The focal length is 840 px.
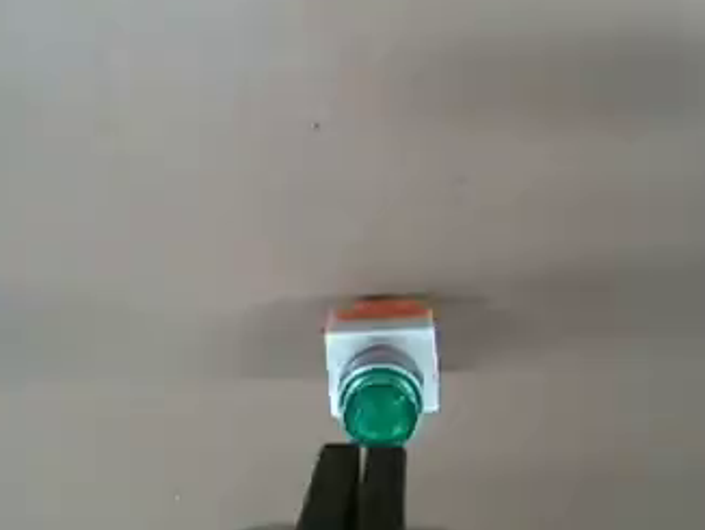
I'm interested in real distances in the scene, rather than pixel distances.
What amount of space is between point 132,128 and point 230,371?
0.10 m

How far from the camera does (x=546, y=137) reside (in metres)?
0.31

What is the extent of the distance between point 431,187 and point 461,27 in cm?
6.0

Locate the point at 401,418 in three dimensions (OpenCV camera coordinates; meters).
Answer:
(0.015, 0.047, 0.258)

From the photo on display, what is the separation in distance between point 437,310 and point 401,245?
30 millimetres

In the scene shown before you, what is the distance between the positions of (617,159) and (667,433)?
11.6 cm

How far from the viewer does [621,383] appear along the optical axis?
333mm

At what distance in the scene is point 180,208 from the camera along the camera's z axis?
32.3 centimetres

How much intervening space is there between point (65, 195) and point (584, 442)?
22.6 cm

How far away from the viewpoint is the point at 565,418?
33.9 centimetres

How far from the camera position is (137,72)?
310 mm

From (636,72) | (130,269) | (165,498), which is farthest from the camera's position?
(165,498)

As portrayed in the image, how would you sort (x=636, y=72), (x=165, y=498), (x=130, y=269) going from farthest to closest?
(x=165, y=498)
(x=130, y=269)
(x=636, y=72)

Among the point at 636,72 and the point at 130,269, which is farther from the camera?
the point at 130,269

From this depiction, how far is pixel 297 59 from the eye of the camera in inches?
12.04

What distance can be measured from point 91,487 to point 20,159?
0.14 m

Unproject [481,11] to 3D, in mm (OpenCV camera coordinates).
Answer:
(47, -92, 298)

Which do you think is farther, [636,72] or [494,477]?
[494,477]

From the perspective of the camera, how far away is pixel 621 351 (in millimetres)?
330

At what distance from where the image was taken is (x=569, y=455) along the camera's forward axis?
34.3cm

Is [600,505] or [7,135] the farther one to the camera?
[600,505]

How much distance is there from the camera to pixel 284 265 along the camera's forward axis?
32.7cm

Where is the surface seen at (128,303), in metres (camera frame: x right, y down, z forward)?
(-0.086, 0.015, 0.334)
